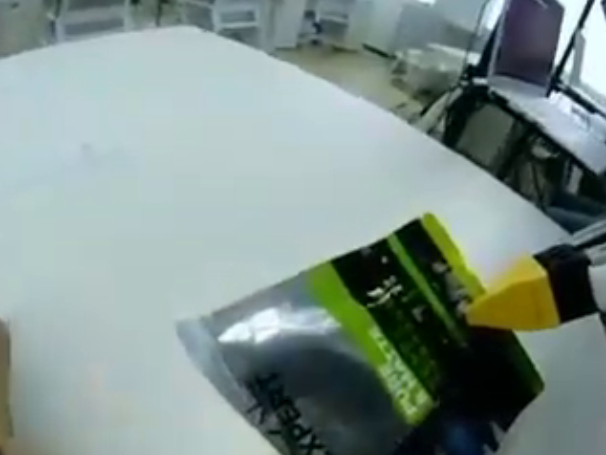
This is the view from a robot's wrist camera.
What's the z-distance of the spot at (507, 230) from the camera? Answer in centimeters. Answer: 46 cm
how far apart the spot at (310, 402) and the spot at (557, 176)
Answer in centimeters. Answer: 207 cm
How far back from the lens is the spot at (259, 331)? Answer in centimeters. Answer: 13 cm
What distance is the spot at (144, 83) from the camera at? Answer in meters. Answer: 0.58 m
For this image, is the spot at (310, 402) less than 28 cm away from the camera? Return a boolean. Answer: True
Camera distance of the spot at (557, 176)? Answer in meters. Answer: 1.73 m
